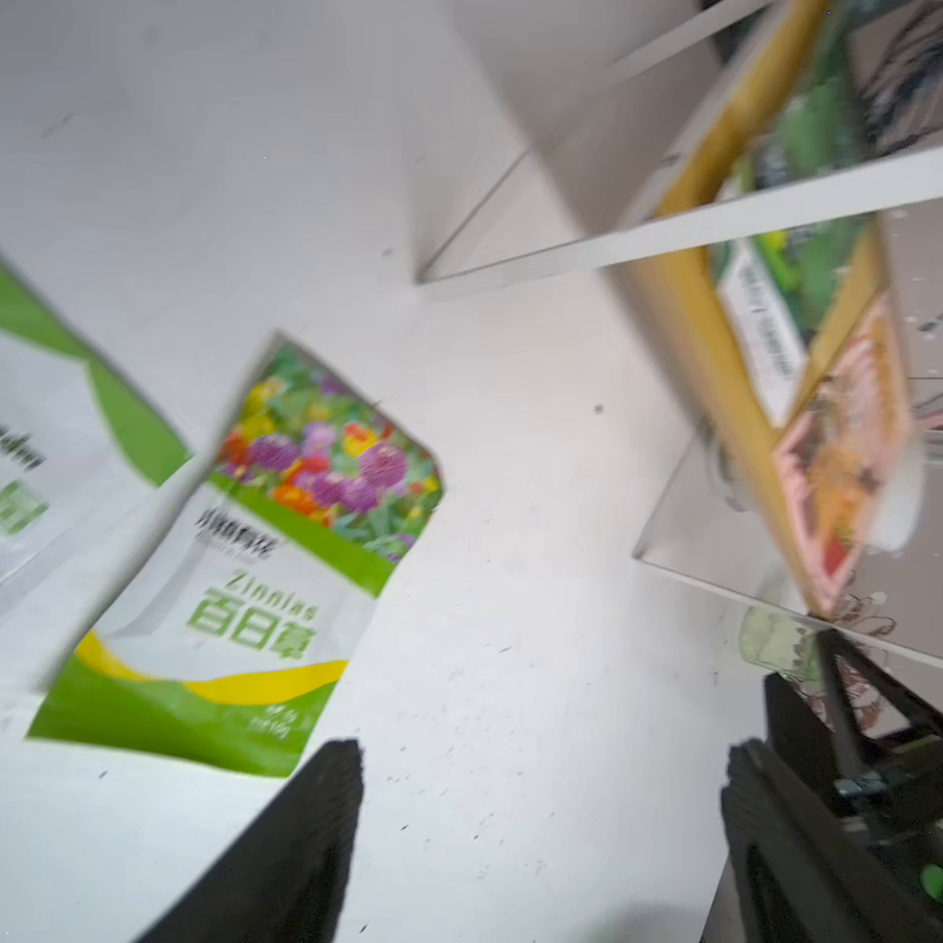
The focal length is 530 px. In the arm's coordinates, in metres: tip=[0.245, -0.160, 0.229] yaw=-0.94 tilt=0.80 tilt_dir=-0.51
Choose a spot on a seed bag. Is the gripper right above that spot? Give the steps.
Seed bag: pixel (204, 669)
Going straight down, the gripper lands at: (236, 518)
Offset right in the image ≈ -0.019 m
Offset up in the image ≈ -0.064 m
Image right, in the arm's axes = (cos(yaw), sin(yaw)) = (cos(-0.94), sin(-0.94)) = (0.590, -0.808)
Image up, in the arm's axes = (-sin(yaw), cos(yaw)) = (0.808, 0.590)
Move = offset right · image right + offset up · image up = -0.019 · (0.590, -0.808) + (-0.064) · (0.808, 0.590) = (-0.063, -0.022) m
Goal = tip + move = (0.245, -0.160) + (-0.063, -0.022) = (0.182, -0.182) m
Length of the move = √((-0.063)² + (-0.022)²) = 0.067 m
Lined up (within 0.02 m)? 0.067 ≥ 0.02, so no
